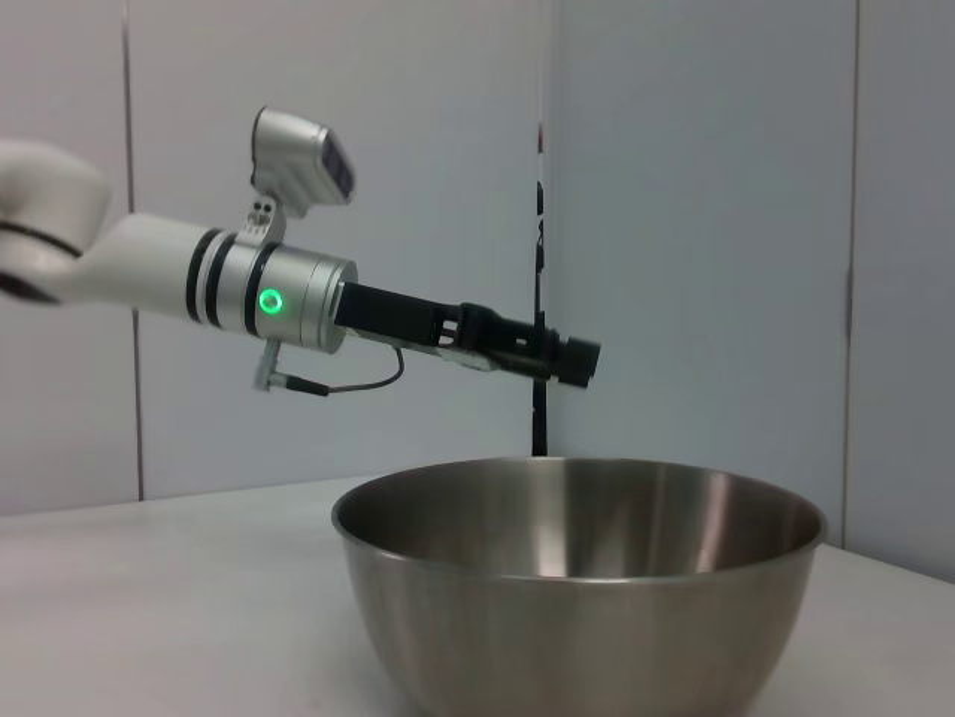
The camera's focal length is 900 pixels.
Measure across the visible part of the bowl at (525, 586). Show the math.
True size: about 17.7 cm
Edges: (354, 587), (803, 587)
Apparent size = 803 - 354 = 449 px
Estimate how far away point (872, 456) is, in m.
0.653
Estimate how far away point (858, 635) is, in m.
0.512
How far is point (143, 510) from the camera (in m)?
0.791
